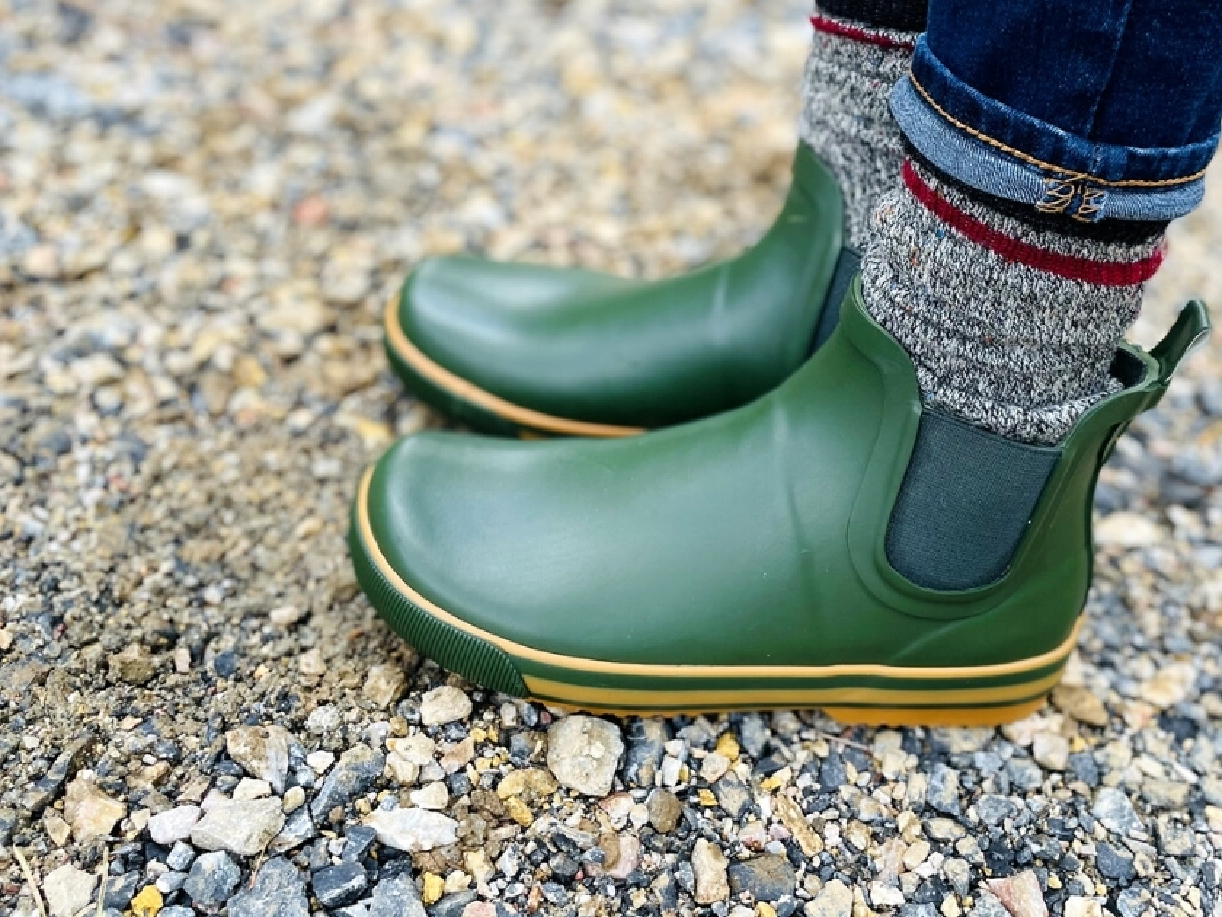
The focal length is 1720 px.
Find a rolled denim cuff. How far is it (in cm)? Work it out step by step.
Pixel: (1042, 152)
Edges: (889, 104), (1199, 201)
Span in pixels = sqrt((1199 - 889)^2 + (201 - 104)^2) = 325 px
True span: about 10.8 cm
Distance from the camera = focal length * true span / span in pixels = 1720 * 10.8 / 325 = 57.2 cm
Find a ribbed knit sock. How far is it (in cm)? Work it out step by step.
Pixel: (1004, 303)
Edges: (872, 233), (1109, 358)
Span in pixels = sqrt((1109 - 872)^2 + (358 - 233)^2) = 268 px
True span: about 9.6 cm
Distance from the camera = focal length * true span / span in pixels = 1720 * 9.6 / 268 = 61.6 cm
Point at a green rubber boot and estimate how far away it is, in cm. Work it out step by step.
Pixel: (761, 549)
Edges: (362, 577), (1090, 527)
Span in pixels = sqrt((1090 - 362)^2 + (577 - 527)^2) = 730 px
True span: about 28.9 cm
Distance from the camera = focal length * true span / span in pixels = 1720 * 28.9 / 730 = 68.1 cm
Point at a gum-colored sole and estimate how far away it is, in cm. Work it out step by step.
Pixel: (690, 681)
Edges: (376, 609), (1030, 713)
Span in pixels = sqrt((1030 - 376)^2 + (713 - 609)^2) = 662 px
True span: about 27.0 cm
Distance from the camera = focal length * true span / span in pixels = 1720 * 27.0 / 662 = 70.2 cm
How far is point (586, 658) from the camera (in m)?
0.680
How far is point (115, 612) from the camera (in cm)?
72.7
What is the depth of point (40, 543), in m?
0.751
